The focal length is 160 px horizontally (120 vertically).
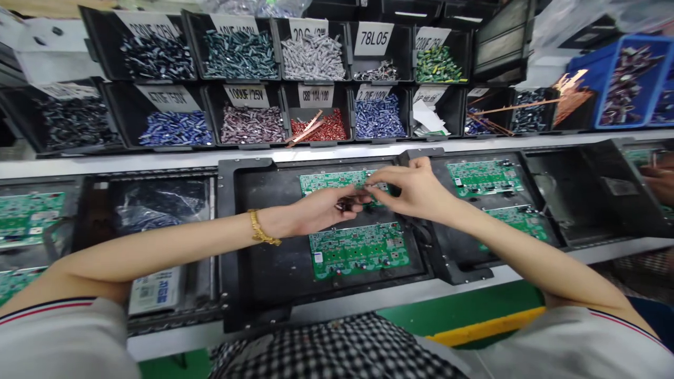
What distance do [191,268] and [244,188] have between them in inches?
10.63

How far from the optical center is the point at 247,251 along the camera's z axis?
261 millimetres

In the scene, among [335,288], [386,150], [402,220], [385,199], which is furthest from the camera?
[386,150]

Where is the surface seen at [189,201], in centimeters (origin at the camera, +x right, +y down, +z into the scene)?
(-29.7, 3.1, 33.8)

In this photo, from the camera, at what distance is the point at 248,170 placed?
28.9 cm

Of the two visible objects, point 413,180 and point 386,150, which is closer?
point 413,180

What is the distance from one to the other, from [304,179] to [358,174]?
0.334 feet

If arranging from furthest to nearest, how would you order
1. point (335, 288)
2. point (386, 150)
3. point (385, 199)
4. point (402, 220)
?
point (386, 150), point (402, 220), point (335, 288), point (385, 199)

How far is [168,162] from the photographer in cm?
27.9

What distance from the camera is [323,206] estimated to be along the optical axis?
0.19 metres

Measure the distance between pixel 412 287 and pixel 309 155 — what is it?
0.34 m

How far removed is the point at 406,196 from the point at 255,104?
347 mm

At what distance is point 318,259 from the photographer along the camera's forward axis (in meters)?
0.27

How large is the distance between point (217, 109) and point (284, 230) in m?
0.31

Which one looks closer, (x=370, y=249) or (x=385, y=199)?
(x=385, y=199)

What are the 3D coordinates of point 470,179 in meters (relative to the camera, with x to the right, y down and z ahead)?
(0.286, -0.031, 0.346)

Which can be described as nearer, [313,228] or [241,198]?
[313,228]

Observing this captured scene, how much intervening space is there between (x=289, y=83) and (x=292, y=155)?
0.16m

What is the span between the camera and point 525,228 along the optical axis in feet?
1.10

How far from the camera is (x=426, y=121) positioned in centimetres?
35.7

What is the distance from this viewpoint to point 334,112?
34.5 centimetres

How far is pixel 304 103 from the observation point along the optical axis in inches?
12.78

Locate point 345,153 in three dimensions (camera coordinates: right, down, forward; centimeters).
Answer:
(2.1, -9.4, 31.7)
